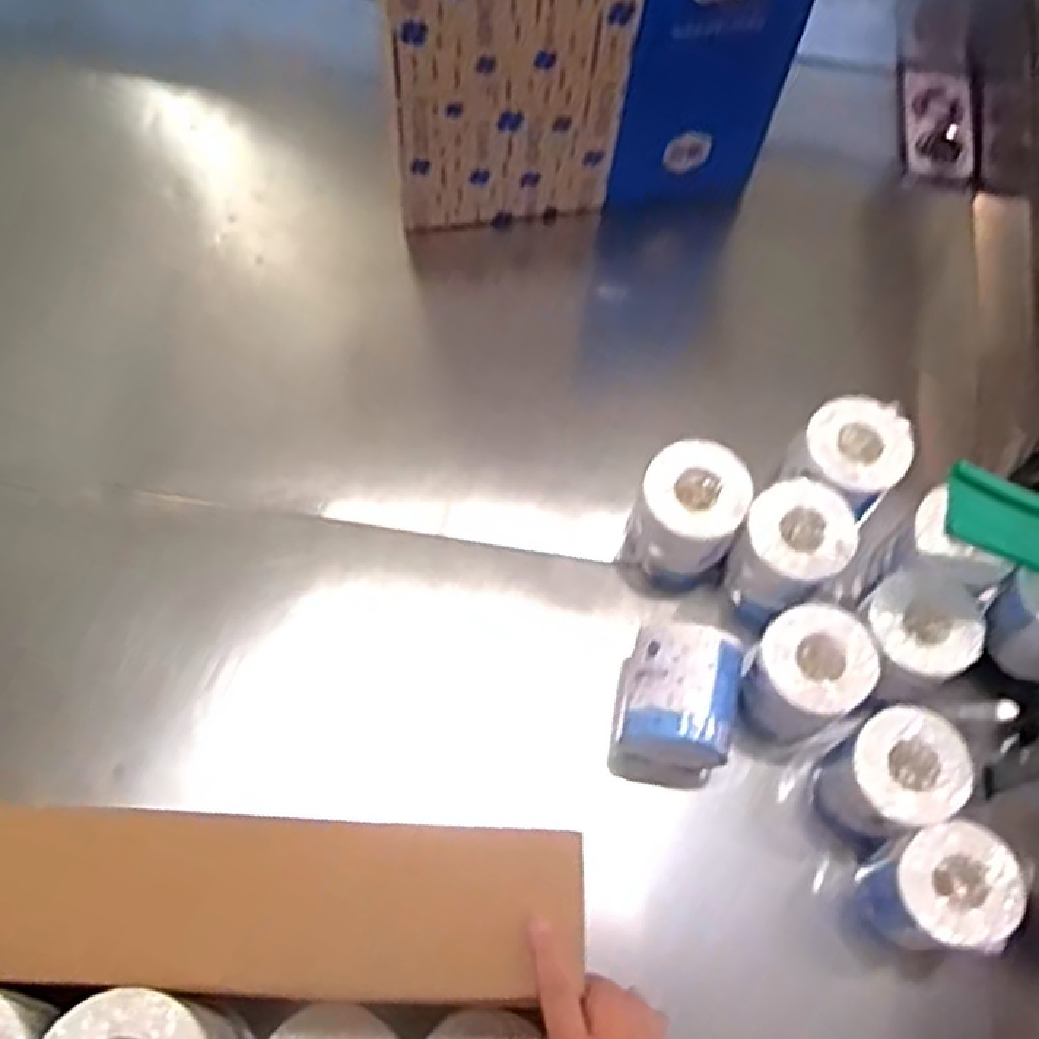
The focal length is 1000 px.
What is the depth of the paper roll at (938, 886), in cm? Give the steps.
Edge pixels: (851, 891), (1028, 891)
Actual size ≈ 14.9 cm
Size in the image = 1028 - 851 = 177 px
Distance = focal length · actual size / size in the image = 1000 · 14.9 / 177 = 84.2 cm
